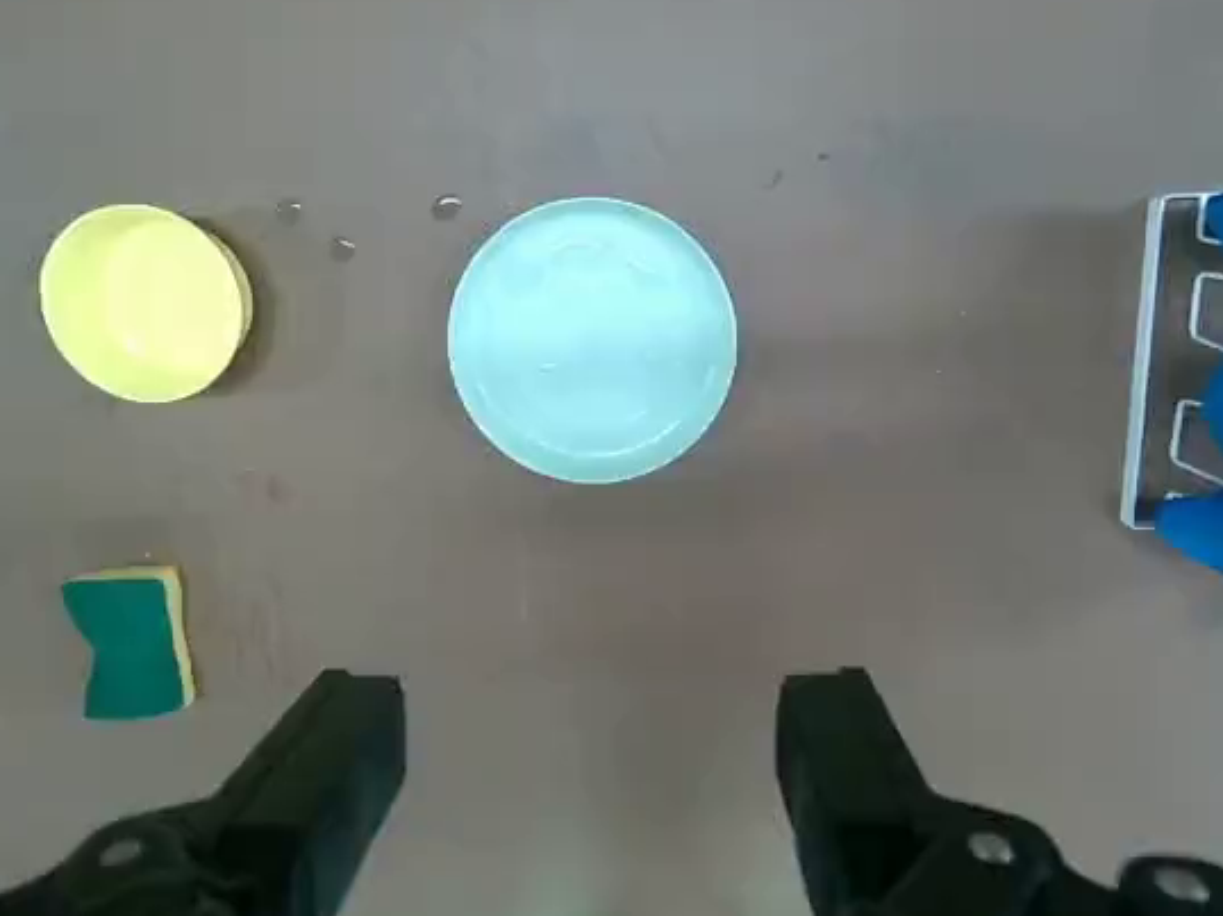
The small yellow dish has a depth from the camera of 22 in.
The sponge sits 24 in from the camera.
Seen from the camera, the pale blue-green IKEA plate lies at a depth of 23 in.
